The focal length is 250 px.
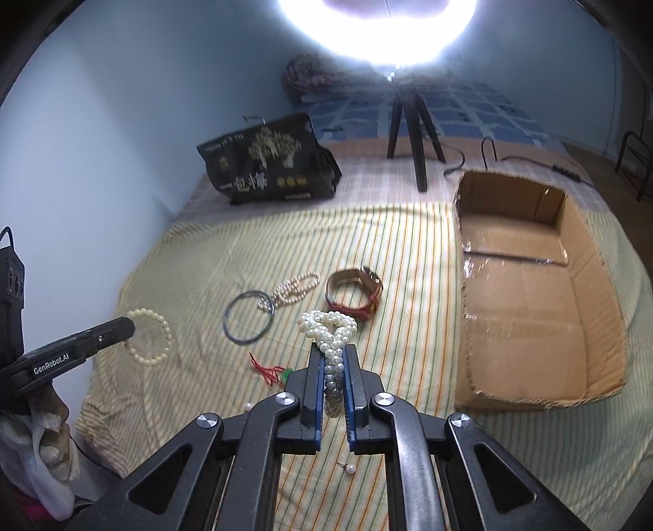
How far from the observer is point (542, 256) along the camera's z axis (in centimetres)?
22.1

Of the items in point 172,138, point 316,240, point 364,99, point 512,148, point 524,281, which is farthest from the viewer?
point 364,99

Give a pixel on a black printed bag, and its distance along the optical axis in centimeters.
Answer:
[265,163], 37.0 centimeters

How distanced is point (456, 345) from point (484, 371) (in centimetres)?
3.8

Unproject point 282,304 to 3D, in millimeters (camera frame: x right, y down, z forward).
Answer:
(-54, 24, 290)

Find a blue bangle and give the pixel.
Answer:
[248,319]

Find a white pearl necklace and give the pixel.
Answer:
(327,327)

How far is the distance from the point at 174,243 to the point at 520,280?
1.873 feet

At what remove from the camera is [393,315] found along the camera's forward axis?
0.801 ft

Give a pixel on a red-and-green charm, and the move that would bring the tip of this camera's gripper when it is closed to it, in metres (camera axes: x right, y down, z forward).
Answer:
[272, 371], offset (-0.059, 0.053, 0.114)

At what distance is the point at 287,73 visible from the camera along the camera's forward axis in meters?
0.799

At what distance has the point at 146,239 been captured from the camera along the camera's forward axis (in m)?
0.455

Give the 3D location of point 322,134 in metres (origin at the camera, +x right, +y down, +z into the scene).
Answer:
(-0.016, -0.418, 0.617)

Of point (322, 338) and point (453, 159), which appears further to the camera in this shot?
point (453, 159)

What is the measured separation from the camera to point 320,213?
365mm

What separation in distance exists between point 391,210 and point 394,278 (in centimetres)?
11.0

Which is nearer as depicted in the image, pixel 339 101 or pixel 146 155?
pixel 146 155

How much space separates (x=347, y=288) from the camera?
0.279 metres

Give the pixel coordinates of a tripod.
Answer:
[412, 134]

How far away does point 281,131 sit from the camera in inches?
12.44

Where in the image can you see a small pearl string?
[295,287]

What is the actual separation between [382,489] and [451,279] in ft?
0.714

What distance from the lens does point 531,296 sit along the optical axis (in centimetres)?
20.4
